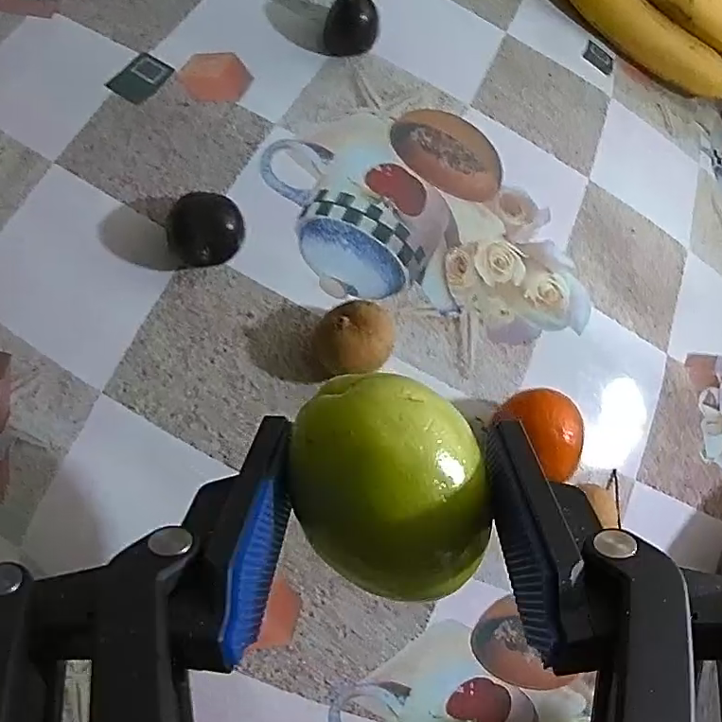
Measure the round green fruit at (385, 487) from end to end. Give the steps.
Physical size ≈ 3.5 cm
Endpoints: (291, 495), (486, 479)
Size in the image = √((486 − 291)² + (495 − 479)²) = 196 px
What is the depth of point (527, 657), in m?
0.179
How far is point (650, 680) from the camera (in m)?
0.047
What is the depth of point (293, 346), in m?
0.198
